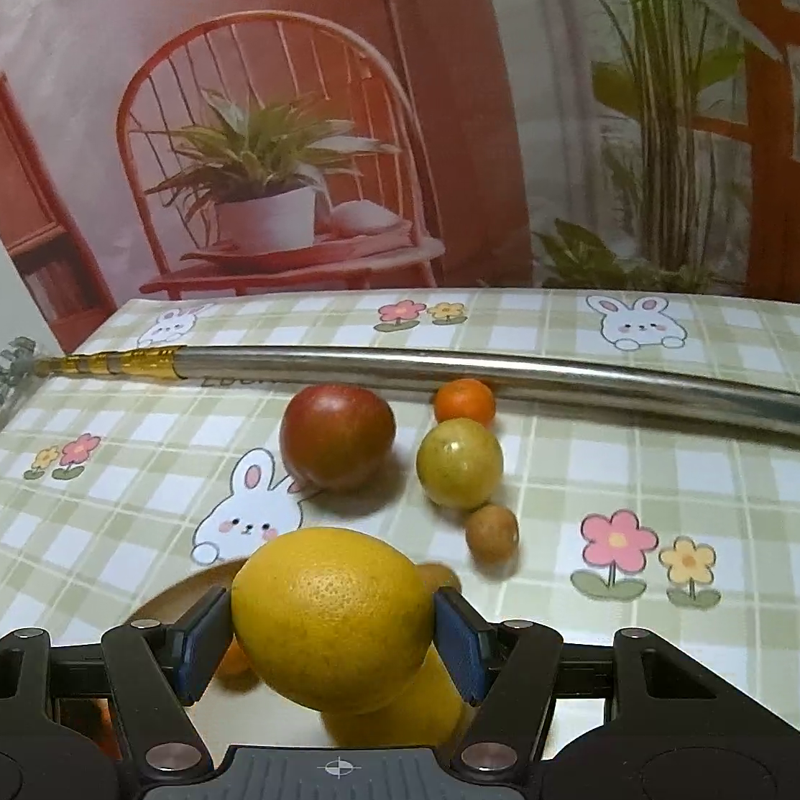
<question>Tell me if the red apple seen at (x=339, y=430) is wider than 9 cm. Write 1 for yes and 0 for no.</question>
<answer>0</answer>
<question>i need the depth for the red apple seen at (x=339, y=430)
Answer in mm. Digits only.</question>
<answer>285</answer>
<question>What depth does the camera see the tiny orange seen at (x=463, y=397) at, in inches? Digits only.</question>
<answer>12.1</answer>
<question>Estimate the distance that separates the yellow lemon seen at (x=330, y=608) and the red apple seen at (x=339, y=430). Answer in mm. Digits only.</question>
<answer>171</answer>
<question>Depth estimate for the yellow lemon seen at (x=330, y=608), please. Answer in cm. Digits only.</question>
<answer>12.4</answer>
